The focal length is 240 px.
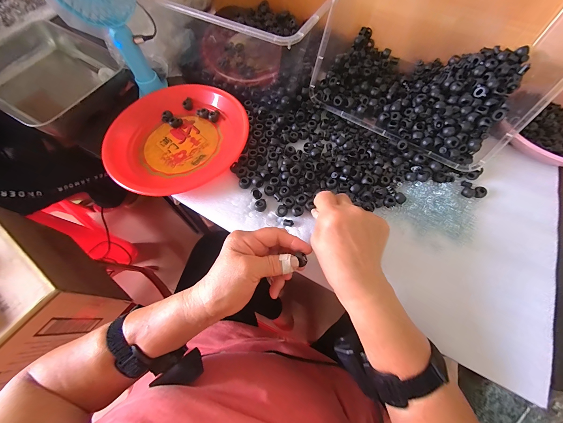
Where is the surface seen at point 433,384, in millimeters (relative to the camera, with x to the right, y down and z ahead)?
(145, 164, 229)

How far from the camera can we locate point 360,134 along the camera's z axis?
41.1 centimetres

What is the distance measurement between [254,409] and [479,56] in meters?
0.571

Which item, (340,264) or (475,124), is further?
(475,124)

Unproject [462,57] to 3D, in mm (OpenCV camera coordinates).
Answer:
(295, -250, 392)

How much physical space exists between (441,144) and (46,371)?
0.584m

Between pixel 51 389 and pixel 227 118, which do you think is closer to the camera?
pixel 51 389

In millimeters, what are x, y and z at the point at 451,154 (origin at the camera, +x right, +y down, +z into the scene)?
(254, -85, 360)

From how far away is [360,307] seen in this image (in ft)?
0.802

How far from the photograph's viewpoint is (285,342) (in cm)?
46.5

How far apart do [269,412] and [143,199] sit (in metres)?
1.126

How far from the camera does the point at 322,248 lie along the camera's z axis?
259mm

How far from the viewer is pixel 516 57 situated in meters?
0.357

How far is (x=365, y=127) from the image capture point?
41.2 centimetres

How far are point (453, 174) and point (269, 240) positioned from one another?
313 mm

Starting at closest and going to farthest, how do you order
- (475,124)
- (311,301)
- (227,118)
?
(475,124), (227,118), (311,301)

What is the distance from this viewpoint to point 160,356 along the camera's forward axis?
27.7 centimetres

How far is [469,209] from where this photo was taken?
13.95 inches

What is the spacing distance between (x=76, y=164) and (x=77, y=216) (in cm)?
54.0

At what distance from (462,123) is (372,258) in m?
0.267

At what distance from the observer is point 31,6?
57.3cm

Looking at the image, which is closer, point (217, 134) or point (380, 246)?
point (380, 246)

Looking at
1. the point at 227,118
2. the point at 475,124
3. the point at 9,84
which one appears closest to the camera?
the point at 475,124
